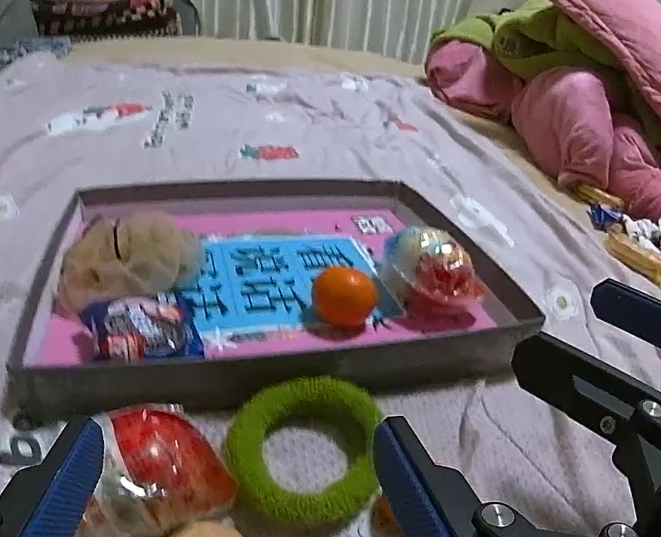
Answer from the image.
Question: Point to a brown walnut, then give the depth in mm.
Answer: There isn't a brown walnut in this view.

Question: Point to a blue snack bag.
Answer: (142, 329)

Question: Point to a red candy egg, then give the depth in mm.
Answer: (168, 477), 141 mm

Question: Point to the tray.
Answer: (242, 380)

